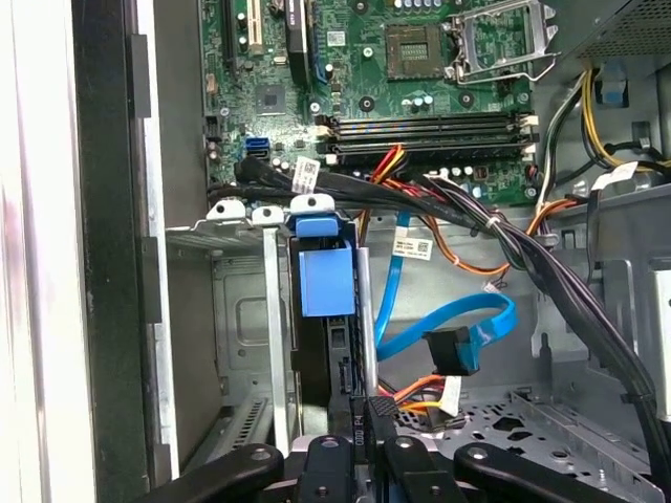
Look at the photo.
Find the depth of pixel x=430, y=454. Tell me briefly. Depth: 10.8 centimeters.
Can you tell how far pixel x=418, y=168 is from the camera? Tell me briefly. Looks like 30.3 centimeters.
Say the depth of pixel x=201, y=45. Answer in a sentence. Its depth is about 31.0 centimeters.
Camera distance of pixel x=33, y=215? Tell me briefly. Somewhere near 32.3 centimeters.
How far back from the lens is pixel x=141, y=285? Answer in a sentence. I'd say 15.0 centimeters.
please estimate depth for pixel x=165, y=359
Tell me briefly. Approximately 15.4 centimeters.
